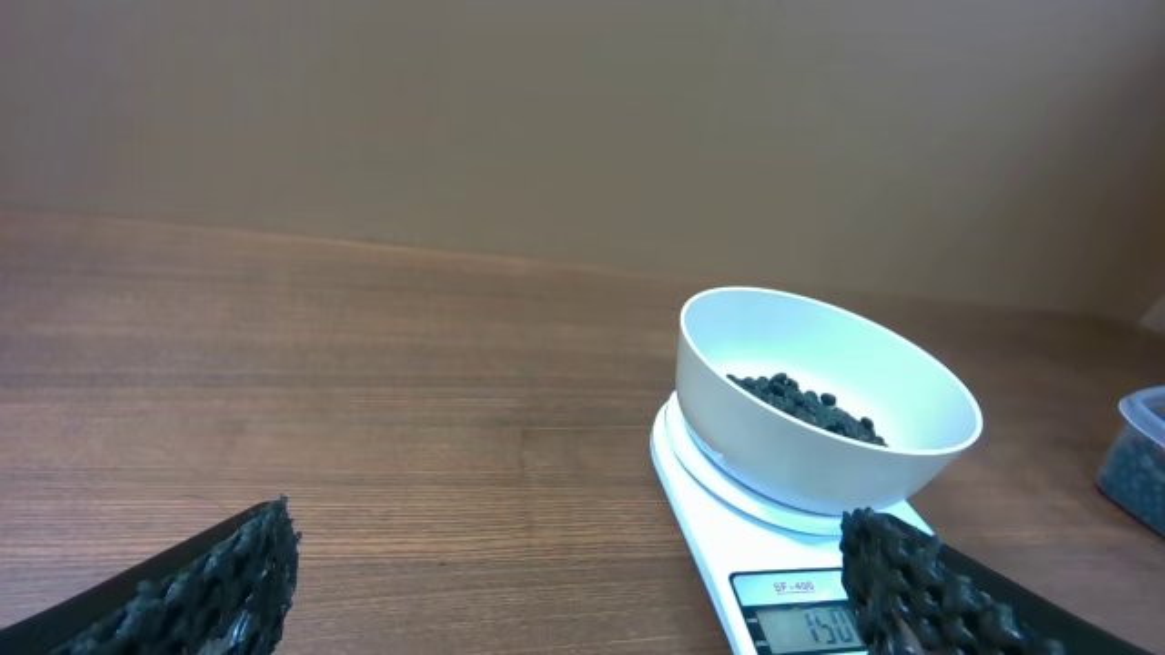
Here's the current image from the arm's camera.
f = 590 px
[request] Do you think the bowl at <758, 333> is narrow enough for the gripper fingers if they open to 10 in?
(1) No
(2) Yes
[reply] (2)
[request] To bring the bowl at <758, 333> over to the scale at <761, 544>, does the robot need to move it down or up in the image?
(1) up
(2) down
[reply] (2)
